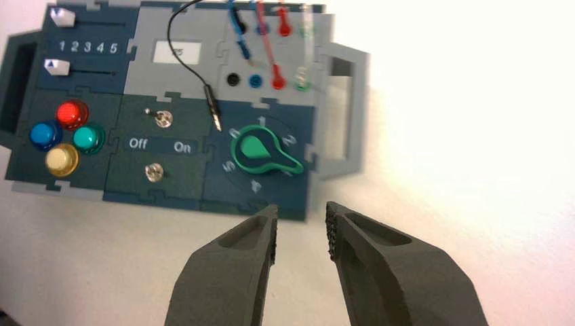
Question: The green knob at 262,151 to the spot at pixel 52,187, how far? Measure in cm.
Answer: roughly 21.7 centimetres

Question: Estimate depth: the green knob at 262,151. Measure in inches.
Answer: roughly 9.8 inches

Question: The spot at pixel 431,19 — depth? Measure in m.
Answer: roughly 0.304 metres

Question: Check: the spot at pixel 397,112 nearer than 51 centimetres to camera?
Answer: yes

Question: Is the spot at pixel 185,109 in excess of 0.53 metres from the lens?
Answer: no

